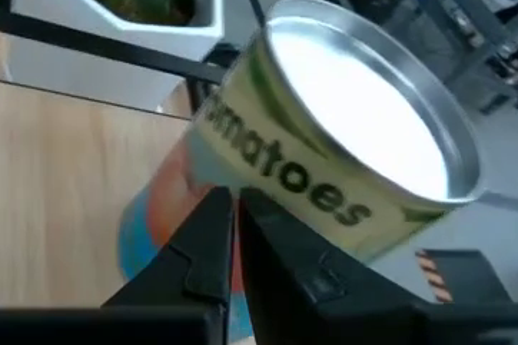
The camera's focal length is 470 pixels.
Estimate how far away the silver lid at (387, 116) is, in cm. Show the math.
True size ≈ 7.2 cm
Edge pixels: (276, 5), (470, 199)
Size in pixels = √((470 - 276)² + (199 - 5)²) = 274 px
Distance from the camera = focal length · true size / size in pixels = 470 · 7.2 / 274 = 12.4 cm
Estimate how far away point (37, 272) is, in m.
0.149
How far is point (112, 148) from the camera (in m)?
0.195
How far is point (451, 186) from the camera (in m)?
0.126
